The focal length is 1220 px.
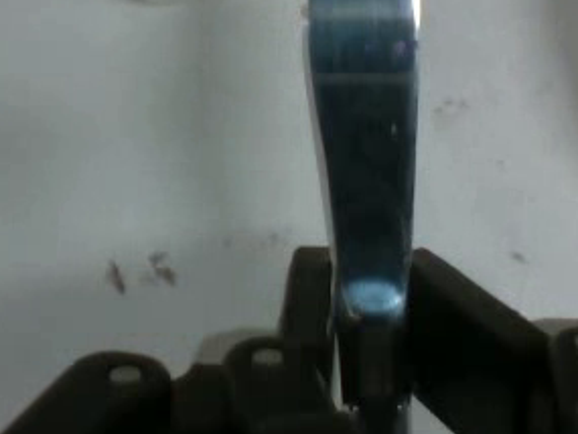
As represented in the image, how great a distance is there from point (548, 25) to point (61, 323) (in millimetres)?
111

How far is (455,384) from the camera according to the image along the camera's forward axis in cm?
17.3

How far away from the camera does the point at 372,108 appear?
155 mm

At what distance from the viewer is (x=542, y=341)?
0.16 meters

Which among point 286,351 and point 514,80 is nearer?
point 286,351

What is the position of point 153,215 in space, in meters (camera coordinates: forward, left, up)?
(0.241, 0.027, 0.000)

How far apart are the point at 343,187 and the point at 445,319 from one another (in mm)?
25

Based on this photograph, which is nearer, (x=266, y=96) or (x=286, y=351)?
(x=286, y=351)

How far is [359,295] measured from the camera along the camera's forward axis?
0.17 meters

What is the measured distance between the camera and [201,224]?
24.2 cm

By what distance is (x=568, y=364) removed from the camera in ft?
0.48

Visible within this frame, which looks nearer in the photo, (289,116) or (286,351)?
(286,351)

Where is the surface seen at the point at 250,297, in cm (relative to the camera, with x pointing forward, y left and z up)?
(24.3, 0.8, -1.6)

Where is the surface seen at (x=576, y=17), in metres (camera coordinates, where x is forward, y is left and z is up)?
(0.240, -0.054, 0.038)

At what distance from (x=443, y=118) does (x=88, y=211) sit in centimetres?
7.2

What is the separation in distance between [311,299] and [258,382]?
34mm

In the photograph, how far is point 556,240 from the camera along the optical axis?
244 mm

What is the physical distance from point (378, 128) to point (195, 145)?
0.09m

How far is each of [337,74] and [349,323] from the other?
0.129ft

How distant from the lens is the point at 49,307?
0.24 metres

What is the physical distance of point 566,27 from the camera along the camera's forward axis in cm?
24.0
